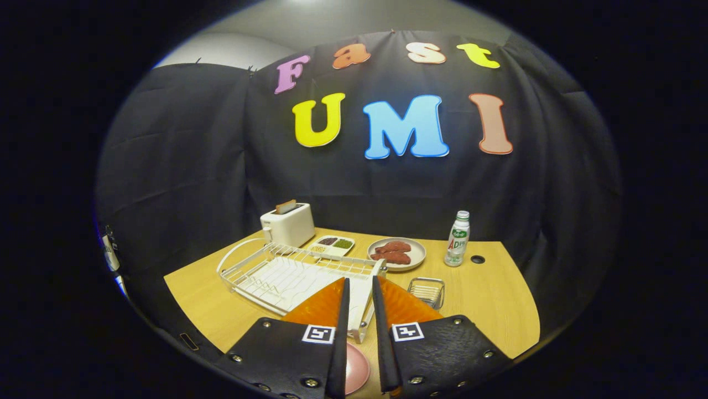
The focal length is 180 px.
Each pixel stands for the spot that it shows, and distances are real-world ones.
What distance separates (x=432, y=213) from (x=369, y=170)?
1.068 feet

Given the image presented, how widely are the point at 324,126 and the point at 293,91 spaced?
1.243 ft

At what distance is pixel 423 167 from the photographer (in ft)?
2.118

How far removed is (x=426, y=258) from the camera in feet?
1.817

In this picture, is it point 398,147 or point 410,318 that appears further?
point 398,147

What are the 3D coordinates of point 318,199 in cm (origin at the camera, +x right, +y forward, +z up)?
(-19.9, 87.1, 4.0)

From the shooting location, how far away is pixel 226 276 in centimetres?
42.3

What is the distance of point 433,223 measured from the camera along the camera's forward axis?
680 millimetres

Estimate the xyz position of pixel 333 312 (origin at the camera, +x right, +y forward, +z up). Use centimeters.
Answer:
(-1.5, 8.8, -7.1)

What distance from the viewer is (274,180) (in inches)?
37.15

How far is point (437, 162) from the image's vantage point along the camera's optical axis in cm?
61.7

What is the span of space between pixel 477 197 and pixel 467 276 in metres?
0.350

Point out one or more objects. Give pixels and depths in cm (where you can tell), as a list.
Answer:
- small wire basket (427, 291)
- tabletop (487, 299): 30.6 cm
- dish rack (287, 274): 47.8 cm

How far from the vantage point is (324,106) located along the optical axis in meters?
0.743

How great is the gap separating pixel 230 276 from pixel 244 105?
1.179 meters

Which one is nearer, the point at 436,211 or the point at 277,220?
the point at 277,220

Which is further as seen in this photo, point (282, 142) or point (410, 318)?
point (282, 142)

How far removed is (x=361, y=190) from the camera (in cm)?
77.6
